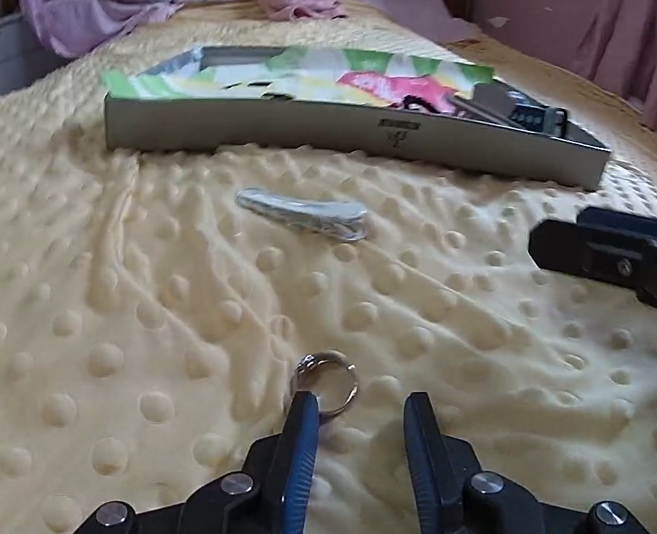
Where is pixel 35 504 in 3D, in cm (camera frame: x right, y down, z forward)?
(-8.0, 6.0, 7.7)

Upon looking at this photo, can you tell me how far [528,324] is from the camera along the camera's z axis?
146 millimetres

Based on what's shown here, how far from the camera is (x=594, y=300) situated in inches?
6.22

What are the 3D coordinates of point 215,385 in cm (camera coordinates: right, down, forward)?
(-3.4, 3.5, 11.8)

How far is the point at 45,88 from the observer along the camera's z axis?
33.1cm

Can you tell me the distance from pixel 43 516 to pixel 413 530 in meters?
0.10

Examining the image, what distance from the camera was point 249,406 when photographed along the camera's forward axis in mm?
115

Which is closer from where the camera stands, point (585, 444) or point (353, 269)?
point (585, 444)

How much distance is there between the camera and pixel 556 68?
3.461 feet

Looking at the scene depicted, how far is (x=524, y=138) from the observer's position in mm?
233

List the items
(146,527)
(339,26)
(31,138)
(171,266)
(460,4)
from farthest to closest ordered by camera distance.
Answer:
1. (460,4)
2. (339,26)
3. (31,138)
4. (171,266)
5. (146,527)

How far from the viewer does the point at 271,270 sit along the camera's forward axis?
0.16 meters

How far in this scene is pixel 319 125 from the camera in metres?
0.23

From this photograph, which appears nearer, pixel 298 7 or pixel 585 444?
pixel 585 444

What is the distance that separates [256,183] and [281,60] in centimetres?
30.1

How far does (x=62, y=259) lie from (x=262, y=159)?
0.365ft

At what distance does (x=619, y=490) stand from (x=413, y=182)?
6.76 inches

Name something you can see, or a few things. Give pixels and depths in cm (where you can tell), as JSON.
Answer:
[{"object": "small silver ring", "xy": [330, 373]}, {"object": "grey tray", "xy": [354, 136], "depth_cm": 23.5}, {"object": "yellow dotted blanket", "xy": [28, 336], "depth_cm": 11.1}, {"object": "silver hair clip", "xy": [303, 220], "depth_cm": 17.4}]
